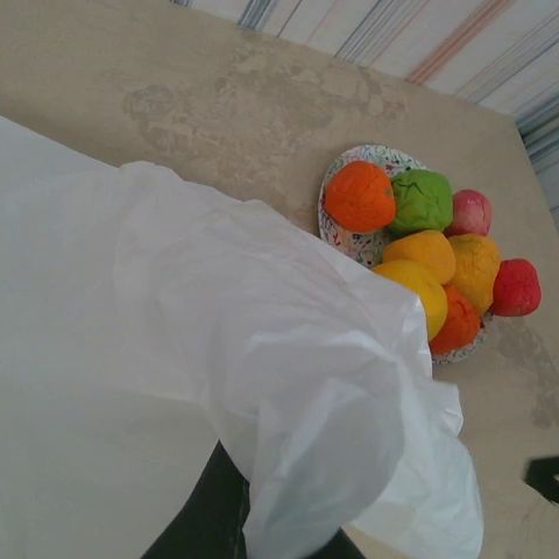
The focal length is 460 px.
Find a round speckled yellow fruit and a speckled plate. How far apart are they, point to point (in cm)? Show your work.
Round speckled yellow fruit: pixel (411, 274), depth ≈ 37.4 cm
Speckled plate: pixel (365, 247), depth ≈ 46.2 cm
Difference in the image plane ≈ 3.2 cm
Depth difference = 46.2 − 37.4 = 8.8 cm
Distance = √(difference in the image plane² + depth difference²) = √(3.2² + 8.8²) = 9.4 cm
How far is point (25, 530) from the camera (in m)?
0.251
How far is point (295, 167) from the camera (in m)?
0.466
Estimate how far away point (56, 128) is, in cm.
35.5
